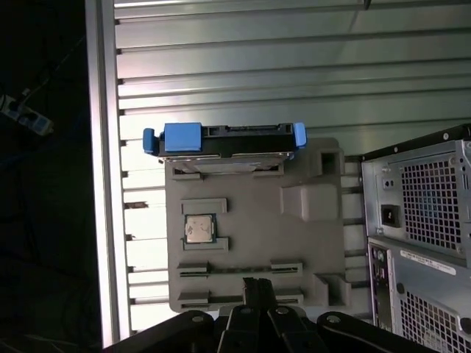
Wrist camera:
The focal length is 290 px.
> For a 2.2 cm opening, is the processor chip narrow enough?
no
